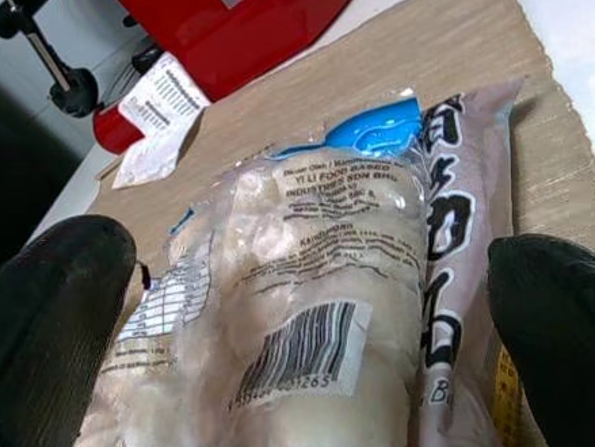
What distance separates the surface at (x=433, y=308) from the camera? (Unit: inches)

About 4.6 inches.

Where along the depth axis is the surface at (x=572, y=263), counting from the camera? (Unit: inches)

About 3.2 inches.

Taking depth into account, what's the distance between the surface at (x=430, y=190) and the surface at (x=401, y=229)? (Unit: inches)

About 0.9 inches.

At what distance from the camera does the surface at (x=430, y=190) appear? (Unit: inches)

About 5.6 inches.

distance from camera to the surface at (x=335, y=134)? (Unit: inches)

About 6.5 inches.

